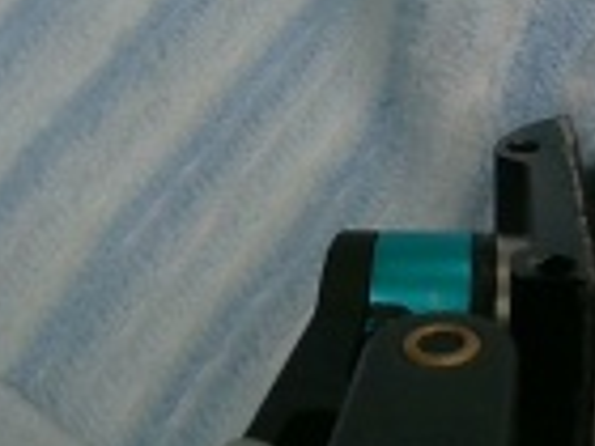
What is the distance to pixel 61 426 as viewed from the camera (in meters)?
0.117

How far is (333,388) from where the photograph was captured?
7.6cm

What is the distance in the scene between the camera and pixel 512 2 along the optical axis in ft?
0.412

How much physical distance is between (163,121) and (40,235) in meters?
0.021

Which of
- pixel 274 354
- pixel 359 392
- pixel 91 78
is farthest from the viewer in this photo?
pixel 91 78

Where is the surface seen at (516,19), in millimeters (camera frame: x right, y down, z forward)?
(30, -28, 124)

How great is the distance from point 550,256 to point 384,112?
0.050 metres

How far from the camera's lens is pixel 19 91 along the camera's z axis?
0.139 meters

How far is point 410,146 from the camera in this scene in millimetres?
120

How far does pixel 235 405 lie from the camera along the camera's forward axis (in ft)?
0.369

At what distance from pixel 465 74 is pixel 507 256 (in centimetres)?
4.7

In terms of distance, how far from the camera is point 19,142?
0.135 meters

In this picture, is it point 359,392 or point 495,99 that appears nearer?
point 359,392

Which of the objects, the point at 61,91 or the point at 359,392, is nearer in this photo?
the point at 359,392

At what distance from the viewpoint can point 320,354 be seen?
0.079 meters

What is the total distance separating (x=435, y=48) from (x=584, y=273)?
0.059 m

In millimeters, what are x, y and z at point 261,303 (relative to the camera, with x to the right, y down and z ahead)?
(-4, 10, 117)

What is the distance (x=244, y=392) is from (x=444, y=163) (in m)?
0.037

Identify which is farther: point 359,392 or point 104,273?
point 104,273

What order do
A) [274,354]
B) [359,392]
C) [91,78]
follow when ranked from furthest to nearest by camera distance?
[91,78] → [274,354] → [359,392]

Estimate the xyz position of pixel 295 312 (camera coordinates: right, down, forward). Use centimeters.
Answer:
(0.0, 1.1, 11.5)

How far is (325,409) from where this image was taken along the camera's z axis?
7.5 cm

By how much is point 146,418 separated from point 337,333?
0.042 metres
